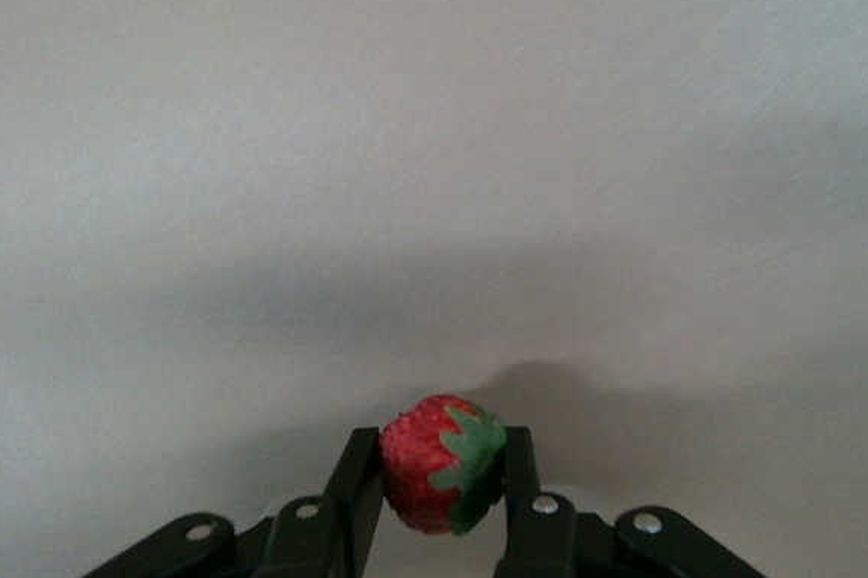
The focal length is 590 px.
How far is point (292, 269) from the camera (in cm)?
19.3
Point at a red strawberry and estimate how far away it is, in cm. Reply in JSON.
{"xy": [440, 447], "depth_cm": 13.4}
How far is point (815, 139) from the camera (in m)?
0.153
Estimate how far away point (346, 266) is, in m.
0.188
